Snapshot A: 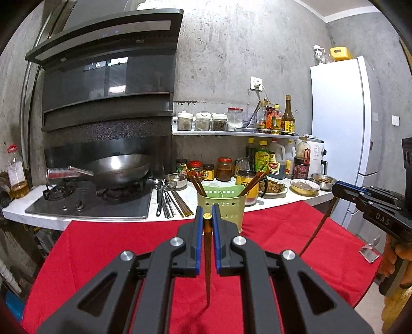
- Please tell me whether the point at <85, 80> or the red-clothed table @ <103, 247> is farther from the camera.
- The point at <85, 80>.
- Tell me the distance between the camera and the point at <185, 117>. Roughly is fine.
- Approx. 740 millimetres.
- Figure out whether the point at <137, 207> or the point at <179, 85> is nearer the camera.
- The point at <137, 207>.
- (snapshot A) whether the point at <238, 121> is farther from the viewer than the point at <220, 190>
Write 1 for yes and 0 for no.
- 1
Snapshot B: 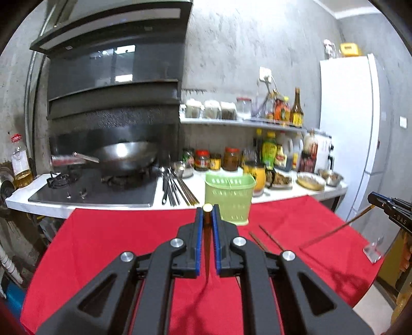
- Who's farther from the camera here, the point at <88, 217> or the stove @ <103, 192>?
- The stove @ <103, 192>.
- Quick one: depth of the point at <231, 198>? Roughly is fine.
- Approx. 421 millimetres.
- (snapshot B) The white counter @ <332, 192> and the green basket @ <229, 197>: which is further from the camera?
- The white counter.
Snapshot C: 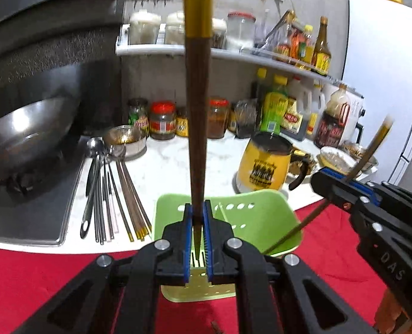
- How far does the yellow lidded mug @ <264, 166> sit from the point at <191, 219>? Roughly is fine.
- Approx. 248 millimetres.
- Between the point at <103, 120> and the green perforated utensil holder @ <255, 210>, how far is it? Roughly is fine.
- Approx. 529 millimetres.
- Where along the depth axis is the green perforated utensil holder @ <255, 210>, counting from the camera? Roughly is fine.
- Approx. 223 millimetres.
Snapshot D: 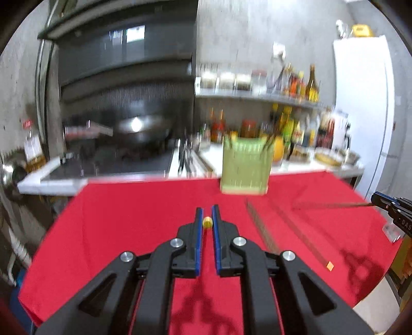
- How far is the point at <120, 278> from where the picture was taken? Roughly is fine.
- Approx. 49 millimetres.
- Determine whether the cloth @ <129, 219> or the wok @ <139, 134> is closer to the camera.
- The cloth.
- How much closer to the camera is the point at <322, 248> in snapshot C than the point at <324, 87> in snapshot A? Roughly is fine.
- 536 millimetres.
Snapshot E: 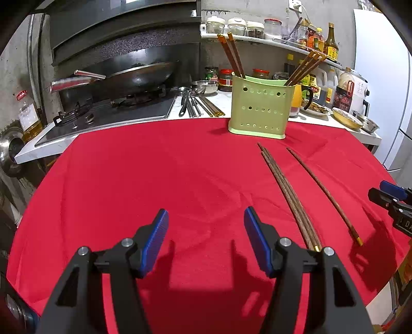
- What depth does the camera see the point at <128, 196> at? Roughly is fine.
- Approx. 216 millimetres.
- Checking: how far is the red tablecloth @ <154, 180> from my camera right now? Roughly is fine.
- Approx. 242 millimetres.
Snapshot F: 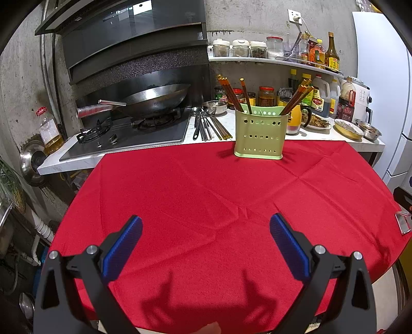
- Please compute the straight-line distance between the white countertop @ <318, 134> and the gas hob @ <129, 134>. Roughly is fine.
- Approx. 817 millimetres.
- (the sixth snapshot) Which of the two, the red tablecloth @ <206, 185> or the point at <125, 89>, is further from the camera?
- The point at <125, 89>.
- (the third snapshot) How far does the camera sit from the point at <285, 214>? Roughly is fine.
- Approx. 192 millimetres.
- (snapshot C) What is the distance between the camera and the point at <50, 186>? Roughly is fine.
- Approx. 308 millimetres.
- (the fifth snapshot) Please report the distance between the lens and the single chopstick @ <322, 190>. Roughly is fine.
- Approx. 217 millimetres.
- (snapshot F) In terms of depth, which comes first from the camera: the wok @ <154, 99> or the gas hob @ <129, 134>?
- The wok.
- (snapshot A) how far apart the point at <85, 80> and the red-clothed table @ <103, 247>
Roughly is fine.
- Approx. 845 millimetres.
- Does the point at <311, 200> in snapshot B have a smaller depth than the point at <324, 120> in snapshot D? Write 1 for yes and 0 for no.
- 1
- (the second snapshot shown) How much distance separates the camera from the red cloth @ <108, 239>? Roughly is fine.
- Approx. 340 millimetres.
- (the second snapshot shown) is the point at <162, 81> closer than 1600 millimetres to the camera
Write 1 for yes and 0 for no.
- 1
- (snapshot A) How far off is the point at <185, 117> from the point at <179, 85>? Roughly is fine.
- Approx. 225 millimetres.
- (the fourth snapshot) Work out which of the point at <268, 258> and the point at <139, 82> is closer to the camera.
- The point at <268, 258>.
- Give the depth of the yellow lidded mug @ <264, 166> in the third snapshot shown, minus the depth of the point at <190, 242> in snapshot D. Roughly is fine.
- 239 millimetres.
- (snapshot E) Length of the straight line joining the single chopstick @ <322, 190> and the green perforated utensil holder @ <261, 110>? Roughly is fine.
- Approx. 202 millimetres.
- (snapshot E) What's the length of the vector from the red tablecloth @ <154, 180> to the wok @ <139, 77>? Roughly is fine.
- Approx. 382 millimetres.
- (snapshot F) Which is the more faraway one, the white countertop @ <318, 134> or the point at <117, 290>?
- The white countertop @ <318, 134>.
